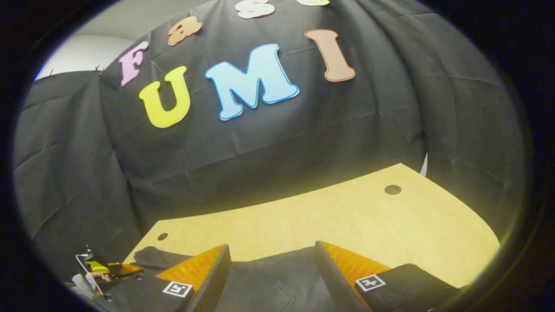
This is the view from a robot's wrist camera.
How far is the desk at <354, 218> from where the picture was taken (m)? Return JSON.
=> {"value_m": 0.410}
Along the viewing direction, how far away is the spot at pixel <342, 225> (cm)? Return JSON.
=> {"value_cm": 39.7}
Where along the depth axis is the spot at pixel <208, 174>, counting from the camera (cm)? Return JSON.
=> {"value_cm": 72.9}
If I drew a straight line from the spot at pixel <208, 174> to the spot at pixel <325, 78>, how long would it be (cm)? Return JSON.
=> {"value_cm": 69.6}
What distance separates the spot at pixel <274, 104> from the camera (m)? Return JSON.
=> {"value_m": 0.651}
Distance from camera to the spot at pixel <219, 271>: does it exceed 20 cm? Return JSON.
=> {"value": false}
